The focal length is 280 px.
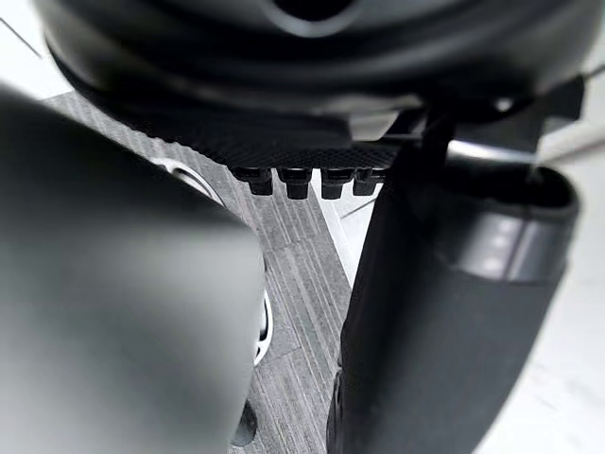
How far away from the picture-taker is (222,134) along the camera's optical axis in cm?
6.2

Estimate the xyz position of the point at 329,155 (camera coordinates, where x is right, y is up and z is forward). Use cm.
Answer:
(0.4, 2.2, 7.1)

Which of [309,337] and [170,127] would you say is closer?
[170,127]

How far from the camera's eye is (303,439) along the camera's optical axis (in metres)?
0.618

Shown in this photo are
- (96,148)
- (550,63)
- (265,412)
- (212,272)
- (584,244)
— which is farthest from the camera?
(265,412)

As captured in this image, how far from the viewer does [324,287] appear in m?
0.630

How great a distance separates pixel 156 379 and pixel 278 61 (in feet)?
0.238

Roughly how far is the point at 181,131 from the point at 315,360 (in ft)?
2.072

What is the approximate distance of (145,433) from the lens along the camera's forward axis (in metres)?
0.063

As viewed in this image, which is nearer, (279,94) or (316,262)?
(279,94)

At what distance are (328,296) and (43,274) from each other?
0.596 metres

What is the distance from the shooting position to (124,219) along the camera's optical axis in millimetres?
68

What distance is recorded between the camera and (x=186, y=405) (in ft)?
0.244

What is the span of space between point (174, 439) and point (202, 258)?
4.7 cm

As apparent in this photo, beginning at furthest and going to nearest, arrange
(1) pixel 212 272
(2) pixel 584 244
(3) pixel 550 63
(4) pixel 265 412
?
(4) pixel 265 412 → (2) pixel 584 244 → (1) pixel 212 272 → (3) pixel 550 63

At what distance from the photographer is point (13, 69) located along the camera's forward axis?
0.443m

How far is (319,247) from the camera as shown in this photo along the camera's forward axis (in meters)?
0.628

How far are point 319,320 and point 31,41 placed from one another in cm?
69.1

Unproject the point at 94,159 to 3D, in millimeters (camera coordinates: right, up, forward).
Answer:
(-53, 19, 67)

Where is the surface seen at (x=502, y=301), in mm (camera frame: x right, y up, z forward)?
(31, -10, 46)

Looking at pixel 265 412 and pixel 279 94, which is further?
pixel 265 412

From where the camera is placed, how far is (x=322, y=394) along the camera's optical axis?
24.64 inches
